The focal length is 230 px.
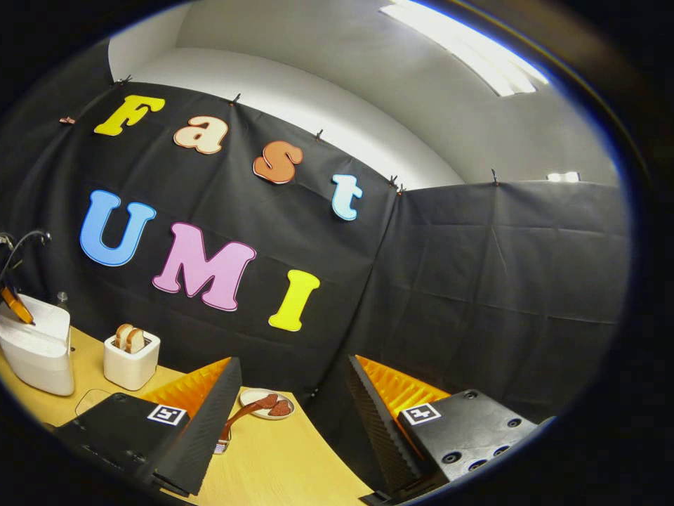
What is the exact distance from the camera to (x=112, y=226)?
55.1cm

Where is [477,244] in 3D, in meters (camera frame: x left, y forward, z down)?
(-0.641, 0.879, -0.048)

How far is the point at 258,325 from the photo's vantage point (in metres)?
0.87

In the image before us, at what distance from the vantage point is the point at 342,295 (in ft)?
3.61

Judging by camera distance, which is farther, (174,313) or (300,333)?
(300,333)

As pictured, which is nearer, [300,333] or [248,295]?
[248,295]

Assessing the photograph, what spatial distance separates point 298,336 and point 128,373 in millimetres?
745

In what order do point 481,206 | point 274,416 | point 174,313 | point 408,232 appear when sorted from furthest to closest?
point 408,232 > point 481,206 > point 174,313 > point 274,416

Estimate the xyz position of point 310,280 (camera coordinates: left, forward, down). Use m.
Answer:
(0.118, 1.015, 0.143)

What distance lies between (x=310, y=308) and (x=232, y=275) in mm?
395

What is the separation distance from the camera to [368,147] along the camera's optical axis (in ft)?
5.20

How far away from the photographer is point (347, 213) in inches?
45.81

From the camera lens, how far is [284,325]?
928 millimetres

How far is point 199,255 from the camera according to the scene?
0.76 meters

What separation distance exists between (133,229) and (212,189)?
388 millimetres

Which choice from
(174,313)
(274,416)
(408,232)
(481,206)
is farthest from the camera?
(408,232)

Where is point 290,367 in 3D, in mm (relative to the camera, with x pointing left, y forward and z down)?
(198, 926, 618)

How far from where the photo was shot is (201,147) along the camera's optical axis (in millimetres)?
782

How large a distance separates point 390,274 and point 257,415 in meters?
0.93

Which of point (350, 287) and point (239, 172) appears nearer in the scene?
point (239, 172)

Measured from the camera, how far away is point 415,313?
93.5 centimetres

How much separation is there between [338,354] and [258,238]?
0.75m

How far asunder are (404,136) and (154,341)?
2.60 m
